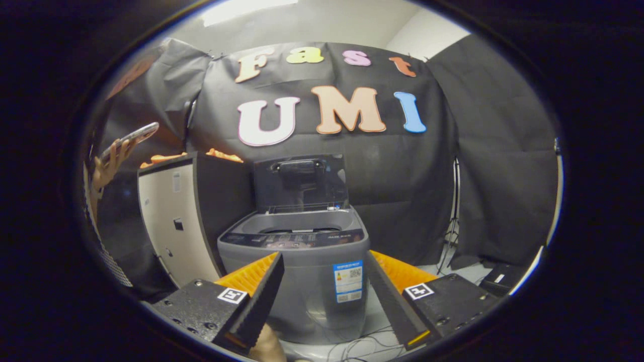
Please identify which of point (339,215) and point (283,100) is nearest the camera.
point (339,215)
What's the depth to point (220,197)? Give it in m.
0.384 m
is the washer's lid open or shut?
it's open
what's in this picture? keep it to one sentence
a fisheye view of a grey top-loading washing machine in front of black sheeting with colourful letters on it, with two gripper jaws reaching in from below.
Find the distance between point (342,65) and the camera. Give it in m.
0.697 m
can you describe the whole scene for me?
a grey top-loading washer stands in the middle of a room lined with black sheeting, with a pale-fronted cabinet to its left and some cables on the floor. big colourful letters on the back wall spell "fast umi". a gripper with orange-yellow pads and black-and-white markers is at the bottom, and a hand holding what looks like a phone shows at the left.
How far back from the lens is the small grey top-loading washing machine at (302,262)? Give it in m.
0.261 m
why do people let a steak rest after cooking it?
resting helps the meat hold on to its juices so less runs out when you cut it.
